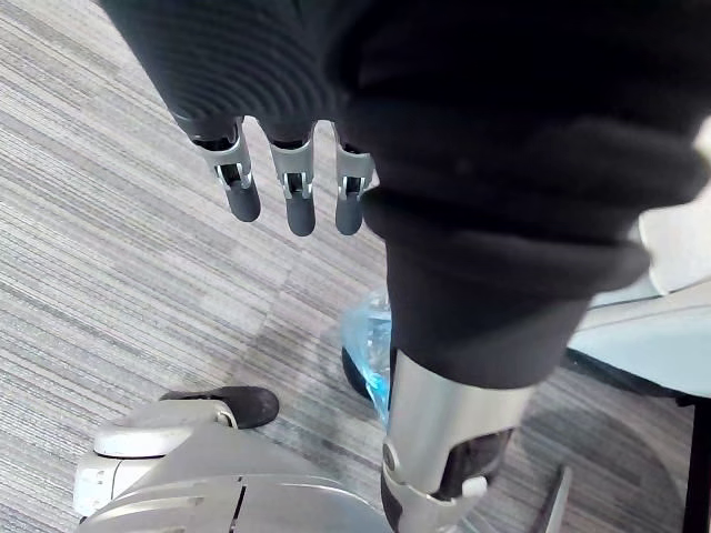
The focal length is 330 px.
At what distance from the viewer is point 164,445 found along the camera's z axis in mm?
273

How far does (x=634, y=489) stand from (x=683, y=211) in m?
0.684

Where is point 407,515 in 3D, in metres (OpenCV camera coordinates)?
(0.013, 0.075, 0.105)

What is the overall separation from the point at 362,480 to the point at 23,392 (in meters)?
0.524

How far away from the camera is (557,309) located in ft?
0.185

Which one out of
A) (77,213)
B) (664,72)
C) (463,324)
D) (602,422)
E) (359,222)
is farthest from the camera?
(602,422)

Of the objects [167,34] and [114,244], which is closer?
[167,34]

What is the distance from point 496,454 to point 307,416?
0.546 meters

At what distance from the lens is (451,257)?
0.176 ft

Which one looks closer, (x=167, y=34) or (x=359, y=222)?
(x=167, y=34)

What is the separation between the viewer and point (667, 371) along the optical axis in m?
0.595

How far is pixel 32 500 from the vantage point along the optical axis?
17.27 inches

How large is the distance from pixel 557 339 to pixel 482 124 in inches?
1.66

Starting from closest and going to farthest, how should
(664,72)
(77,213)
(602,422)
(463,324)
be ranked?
(664,72), (463,324), (77,213), (602,422)

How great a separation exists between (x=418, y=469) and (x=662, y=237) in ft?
1.915

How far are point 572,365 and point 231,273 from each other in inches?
30.81

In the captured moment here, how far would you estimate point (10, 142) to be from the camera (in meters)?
0.519

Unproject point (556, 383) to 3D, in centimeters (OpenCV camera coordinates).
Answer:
(43.5, 24.3, 76.5)

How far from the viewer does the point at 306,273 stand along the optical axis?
632 millimetres

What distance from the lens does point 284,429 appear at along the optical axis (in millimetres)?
561

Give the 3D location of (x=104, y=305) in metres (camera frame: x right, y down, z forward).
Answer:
(-0.398, 0.045, 0.516)

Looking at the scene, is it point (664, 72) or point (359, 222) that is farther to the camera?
point (359, 222)

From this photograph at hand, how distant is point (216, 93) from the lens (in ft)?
0.256
